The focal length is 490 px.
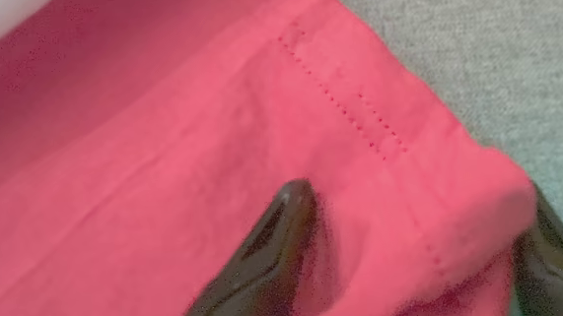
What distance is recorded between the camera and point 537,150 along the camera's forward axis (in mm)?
86

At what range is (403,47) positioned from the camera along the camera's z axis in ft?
0.350

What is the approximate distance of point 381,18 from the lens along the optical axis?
0.113 meters

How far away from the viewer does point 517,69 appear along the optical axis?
9.5cm

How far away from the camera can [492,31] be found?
101 mm

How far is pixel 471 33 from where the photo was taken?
4.04 inches

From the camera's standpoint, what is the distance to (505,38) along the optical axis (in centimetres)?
9.9

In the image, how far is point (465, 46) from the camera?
0.101 m
